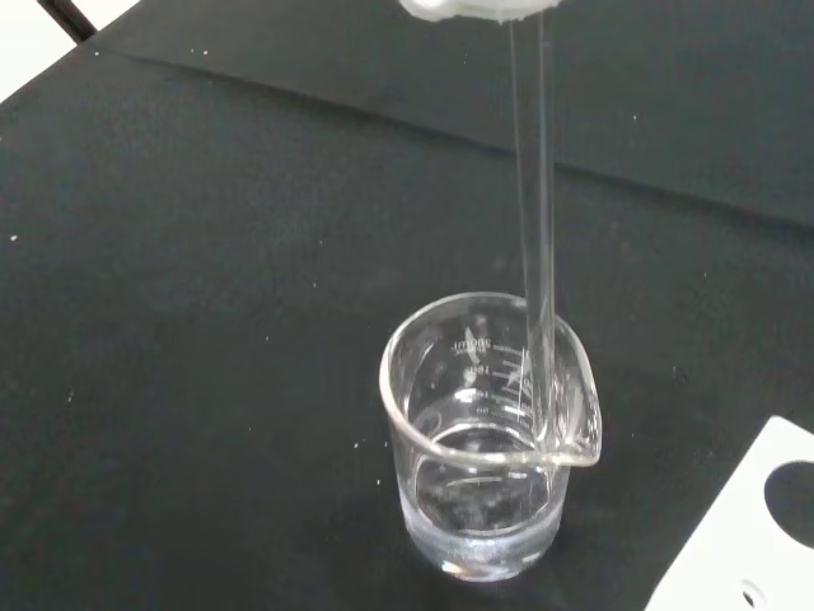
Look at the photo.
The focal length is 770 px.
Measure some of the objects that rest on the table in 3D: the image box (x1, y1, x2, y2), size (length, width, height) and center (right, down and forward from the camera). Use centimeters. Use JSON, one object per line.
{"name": "clear glass beaker", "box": [379, 293, 602, 582], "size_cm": [6.5, 6.5, 9.6], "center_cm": [2.8, 5.2, 28.3]}

